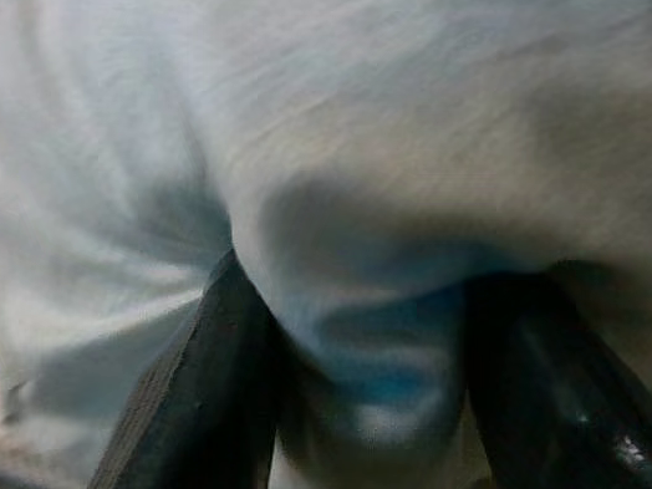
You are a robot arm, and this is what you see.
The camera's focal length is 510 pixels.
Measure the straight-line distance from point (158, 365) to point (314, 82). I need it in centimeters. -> That's roughly 4cm.
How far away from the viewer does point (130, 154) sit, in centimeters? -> 8cm or so.
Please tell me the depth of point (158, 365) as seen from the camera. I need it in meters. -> Point (158, 365) sits about 0.07m away.
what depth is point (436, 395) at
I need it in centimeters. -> Roughly 7cm from the viewpoint.
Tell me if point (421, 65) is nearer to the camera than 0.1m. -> yes
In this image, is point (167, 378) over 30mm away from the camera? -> yes
